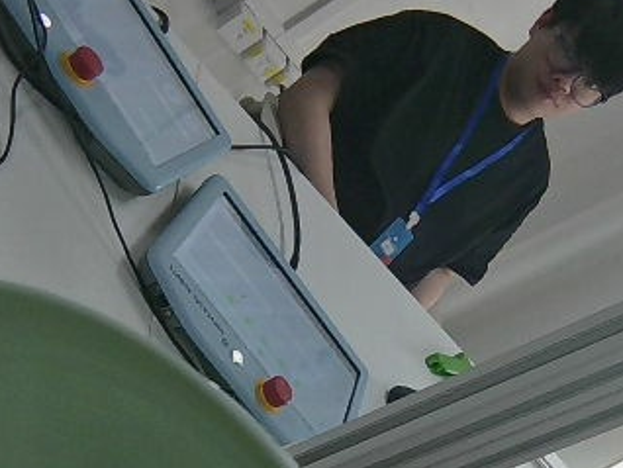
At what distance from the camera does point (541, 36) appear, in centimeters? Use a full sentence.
The camera is separated from point (541, 36) by 161.0 cm.
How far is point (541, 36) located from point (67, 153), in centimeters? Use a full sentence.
The distance from point (541, 36) to point (67, 153) is 102.8 cm.
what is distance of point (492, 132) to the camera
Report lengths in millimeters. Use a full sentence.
From the viewpoint of this photo, point (492, 132) is 1670 mm away.
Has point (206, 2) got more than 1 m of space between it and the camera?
yes
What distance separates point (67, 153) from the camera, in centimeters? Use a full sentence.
From where the picture was taken, point (67, 153) is about 83.6 cm away.
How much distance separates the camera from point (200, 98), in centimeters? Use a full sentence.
The distance between the lens and point (200, 98) is 102.9 cm.
